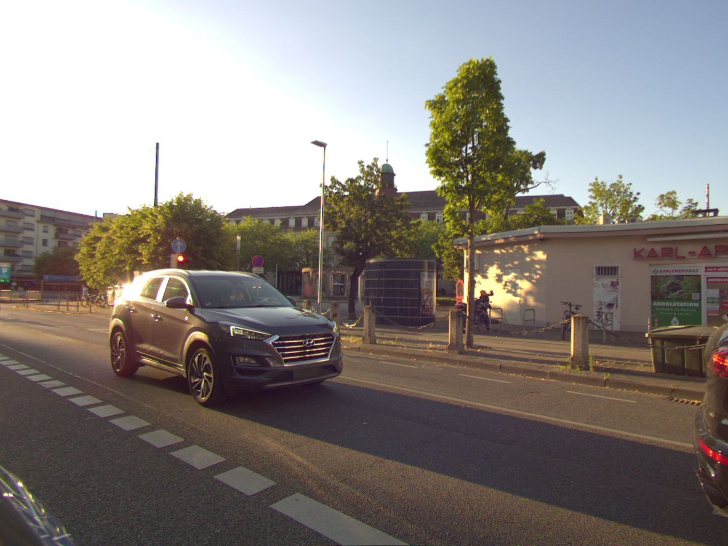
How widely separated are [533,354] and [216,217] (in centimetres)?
2382

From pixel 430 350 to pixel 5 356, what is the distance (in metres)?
9.08

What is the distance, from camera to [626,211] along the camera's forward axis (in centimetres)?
3256

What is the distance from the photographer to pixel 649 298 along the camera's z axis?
16326 millimetres

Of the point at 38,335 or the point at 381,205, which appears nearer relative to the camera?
the point at 38,335

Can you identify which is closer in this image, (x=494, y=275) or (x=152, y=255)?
(x=494, y=275)

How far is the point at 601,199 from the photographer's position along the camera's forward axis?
104ft

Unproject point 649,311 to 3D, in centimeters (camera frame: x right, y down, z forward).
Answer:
(1053, 139, 1631)

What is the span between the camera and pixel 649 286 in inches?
643

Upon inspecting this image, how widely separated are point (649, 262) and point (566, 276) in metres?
2.92

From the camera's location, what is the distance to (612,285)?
17.0 metres

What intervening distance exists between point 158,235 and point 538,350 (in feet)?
80.3

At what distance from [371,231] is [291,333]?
16.8 m

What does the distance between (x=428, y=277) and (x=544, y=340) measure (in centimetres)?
567

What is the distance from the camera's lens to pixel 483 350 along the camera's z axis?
11.0 m

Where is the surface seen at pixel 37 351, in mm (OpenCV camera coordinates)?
(-7105, 1669, 10251)

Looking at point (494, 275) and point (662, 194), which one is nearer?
point (494, 275)

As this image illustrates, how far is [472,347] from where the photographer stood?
37.0ft

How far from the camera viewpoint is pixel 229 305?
7285 millimetres

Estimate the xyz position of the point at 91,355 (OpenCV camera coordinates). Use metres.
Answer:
(-5.55, 1.63, 9.54)

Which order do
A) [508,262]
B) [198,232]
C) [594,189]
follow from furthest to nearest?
[594,189]
[198,232]
[508,262]

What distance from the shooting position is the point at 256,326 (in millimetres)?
5265

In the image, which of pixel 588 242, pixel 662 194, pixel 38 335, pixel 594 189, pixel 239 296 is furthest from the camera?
pixel 662 194
